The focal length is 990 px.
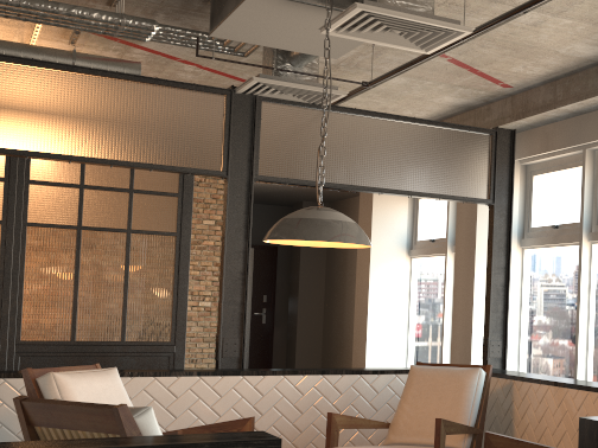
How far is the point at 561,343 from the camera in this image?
8314 millimetres

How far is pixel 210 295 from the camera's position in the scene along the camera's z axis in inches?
489

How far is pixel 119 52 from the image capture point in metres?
8.68

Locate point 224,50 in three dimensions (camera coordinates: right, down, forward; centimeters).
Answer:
(-43, -112, 726)

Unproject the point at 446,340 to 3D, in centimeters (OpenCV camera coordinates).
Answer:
(141, 120, 1055)

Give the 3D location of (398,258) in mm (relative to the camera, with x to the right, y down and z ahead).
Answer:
(1031, 381, 11730)

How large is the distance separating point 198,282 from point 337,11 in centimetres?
691

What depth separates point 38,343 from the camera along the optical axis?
8.35 metres

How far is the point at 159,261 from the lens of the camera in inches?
338

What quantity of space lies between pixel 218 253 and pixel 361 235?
736 cm

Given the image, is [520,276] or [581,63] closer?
[581,63]

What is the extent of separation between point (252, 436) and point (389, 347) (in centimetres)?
830

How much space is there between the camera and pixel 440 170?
808 cm

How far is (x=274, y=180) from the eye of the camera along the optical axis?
7.73m

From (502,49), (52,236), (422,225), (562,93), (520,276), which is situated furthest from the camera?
(422,225)

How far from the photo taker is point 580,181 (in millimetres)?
8248

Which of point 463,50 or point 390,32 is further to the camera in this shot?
point 463,50

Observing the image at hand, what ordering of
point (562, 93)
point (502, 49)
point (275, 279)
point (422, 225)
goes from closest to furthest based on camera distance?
point (502, 49) < point (562, 93) < point (422, 225) < point (275, 279)

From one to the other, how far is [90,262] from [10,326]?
661 mm

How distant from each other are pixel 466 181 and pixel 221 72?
2170 millimetres

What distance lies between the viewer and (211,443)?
3.32 meters

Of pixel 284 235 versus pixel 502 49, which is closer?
pixel 284 235

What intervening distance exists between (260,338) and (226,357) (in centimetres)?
754
